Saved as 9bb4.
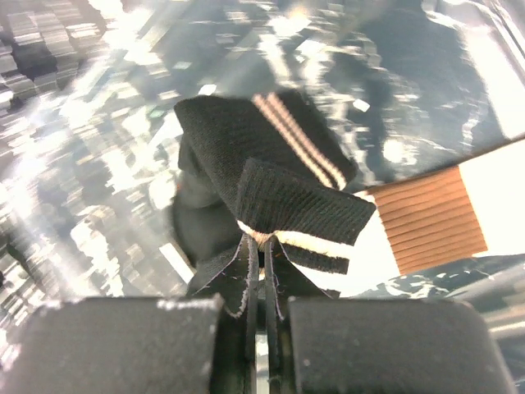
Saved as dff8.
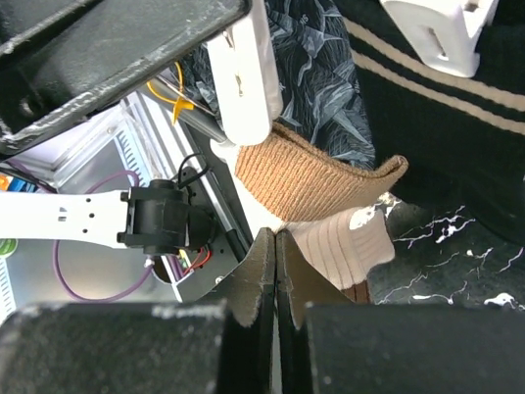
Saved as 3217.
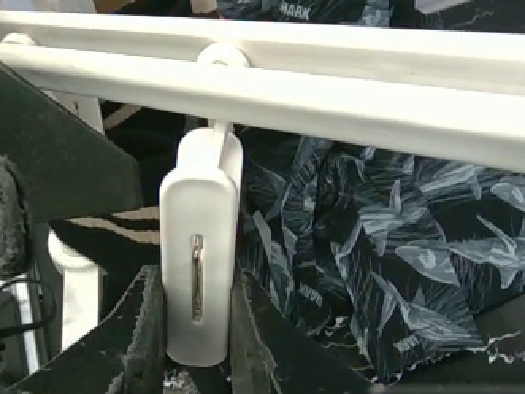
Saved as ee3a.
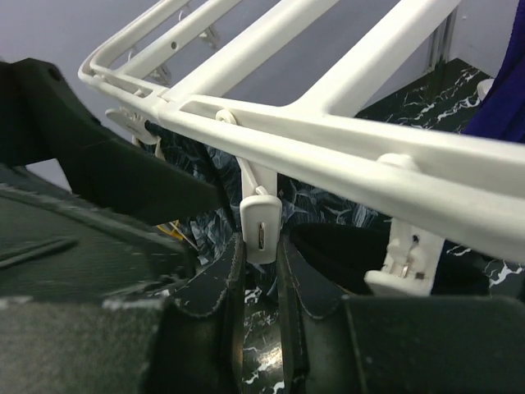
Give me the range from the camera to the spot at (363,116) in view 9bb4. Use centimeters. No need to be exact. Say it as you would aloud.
Twenty-four centimetres.

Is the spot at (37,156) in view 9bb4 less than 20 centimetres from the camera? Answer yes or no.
No.

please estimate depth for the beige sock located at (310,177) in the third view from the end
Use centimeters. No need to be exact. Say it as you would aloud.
Thirteen centimetres.

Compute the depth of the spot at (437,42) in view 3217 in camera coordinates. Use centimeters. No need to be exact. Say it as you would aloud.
Ten centimetres.

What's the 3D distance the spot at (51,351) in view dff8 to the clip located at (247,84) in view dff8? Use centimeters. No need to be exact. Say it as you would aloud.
Nine centimetres.

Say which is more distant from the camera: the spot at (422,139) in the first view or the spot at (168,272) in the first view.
The spot at (168,272) in the first view.

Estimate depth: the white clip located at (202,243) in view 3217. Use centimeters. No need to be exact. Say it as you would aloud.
Twelve centimetres.

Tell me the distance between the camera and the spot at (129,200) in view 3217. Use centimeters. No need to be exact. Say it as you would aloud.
Thirteen centimetres.

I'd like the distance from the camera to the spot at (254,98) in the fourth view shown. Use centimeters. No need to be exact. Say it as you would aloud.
Sixty-three centimetres.

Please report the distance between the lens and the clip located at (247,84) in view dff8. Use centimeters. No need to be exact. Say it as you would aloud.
Eleven centimetres.

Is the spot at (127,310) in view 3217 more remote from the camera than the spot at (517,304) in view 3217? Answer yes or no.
No.

